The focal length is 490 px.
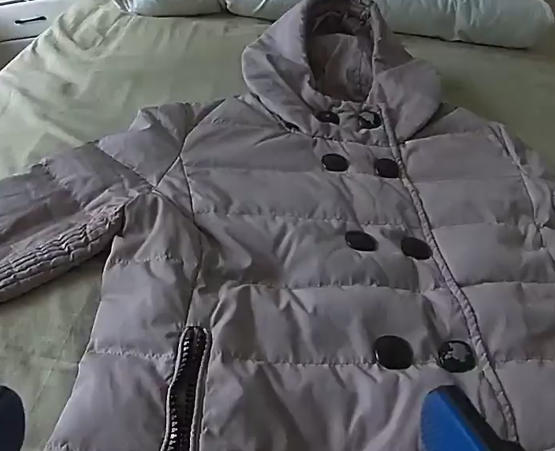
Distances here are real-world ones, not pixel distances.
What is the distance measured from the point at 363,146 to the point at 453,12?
0.60 metres

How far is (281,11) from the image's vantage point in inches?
35.73

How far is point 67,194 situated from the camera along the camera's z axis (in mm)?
409

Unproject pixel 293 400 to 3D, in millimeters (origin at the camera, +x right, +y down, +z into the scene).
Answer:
(11, 102, 268)

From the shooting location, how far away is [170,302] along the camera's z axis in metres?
0.31

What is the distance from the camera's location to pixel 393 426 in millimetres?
258

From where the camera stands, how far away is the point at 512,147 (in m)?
0.50

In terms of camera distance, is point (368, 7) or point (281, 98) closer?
point (281, 98)

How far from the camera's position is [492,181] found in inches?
17.40

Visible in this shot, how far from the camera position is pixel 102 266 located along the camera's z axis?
35.4 centimetres

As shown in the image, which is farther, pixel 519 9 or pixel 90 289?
pixel 519 9

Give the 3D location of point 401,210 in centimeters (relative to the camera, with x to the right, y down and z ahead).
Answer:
(10.9, -1.3, 41.1)

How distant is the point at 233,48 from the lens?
2.503 feet

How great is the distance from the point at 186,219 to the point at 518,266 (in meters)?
0.27

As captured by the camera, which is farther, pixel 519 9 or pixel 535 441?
pixel 519 9

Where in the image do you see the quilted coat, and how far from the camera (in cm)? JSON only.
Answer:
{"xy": [298, 332], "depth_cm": 30.4}

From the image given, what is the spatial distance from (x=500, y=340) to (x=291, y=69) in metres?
0.40

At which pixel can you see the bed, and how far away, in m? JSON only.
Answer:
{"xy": [30, 80], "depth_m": 0.653}

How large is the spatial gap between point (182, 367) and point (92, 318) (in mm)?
89
